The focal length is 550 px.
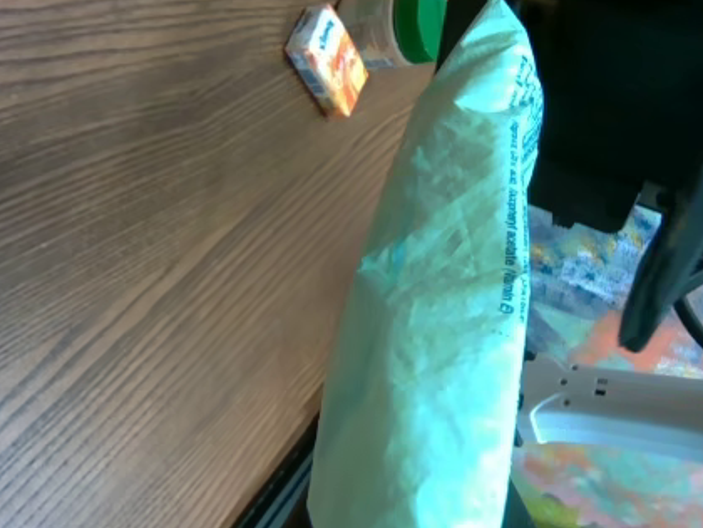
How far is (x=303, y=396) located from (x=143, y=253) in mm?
203

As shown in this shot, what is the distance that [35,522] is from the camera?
0.292 meters

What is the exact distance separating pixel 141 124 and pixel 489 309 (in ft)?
0.991

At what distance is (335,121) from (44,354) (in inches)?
11.79

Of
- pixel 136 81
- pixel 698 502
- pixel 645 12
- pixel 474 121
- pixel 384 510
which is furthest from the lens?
pixel 698 502

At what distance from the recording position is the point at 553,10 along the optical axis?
0.504ft

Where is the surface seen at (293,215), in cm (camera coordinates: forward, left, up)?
(44.7, 4.6, 3.9)

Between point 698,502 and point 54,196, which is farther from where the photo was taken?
point 698,502

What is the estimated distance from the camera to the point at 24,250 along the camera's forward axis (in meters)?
0.278

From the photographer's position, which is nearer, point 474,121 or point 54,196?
point 474,121

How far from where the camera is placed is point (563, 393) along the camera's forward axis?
42.5cm

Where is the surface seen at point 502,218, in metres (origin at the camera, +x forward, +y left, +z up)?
(0.080, -0.023, 0.007)

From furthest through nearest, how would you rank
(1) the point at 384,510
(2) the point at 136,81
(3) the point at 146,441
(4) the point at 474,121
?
(3) the point at 146,441, (2) the point at 136,81, (4) the point at 474,121, (1) the point at 384,510

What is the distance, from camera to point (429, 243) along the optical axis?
80 millimetres

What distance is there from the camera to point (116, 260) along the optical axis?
32.0 cm

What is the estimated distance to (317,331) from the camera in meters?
0.484

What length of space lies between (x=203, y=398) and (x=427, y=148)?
33.1 centimetres

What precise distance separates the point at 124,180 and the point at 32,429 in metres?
0.140

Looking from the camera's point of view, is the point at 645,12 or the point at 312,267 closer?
the point at 645,12

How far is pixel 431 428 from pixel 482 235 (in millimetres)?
29

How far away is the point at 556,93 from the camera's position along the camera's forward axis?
160 millimetres

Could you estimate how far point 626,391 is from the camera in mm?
406

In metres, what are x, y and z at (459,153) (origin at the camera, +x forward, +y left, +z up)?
(0.087, -0.018, 0.018)
